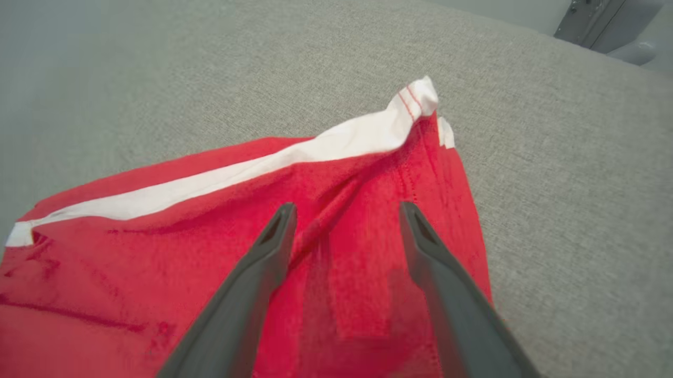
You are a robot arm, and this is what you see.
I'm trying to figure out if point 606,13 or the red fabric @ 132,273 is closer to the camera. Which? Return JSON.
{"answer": "red fabric @ 132,273"}
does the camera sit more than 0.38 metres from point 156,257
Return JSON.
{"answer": false}
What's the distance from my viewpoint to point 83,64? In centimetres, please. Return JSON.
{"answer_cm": 26.3}
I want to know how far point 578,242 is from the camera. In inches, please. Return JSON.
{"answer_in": 5.3}
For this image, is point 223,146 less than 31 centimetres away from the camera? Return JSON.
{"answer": true}
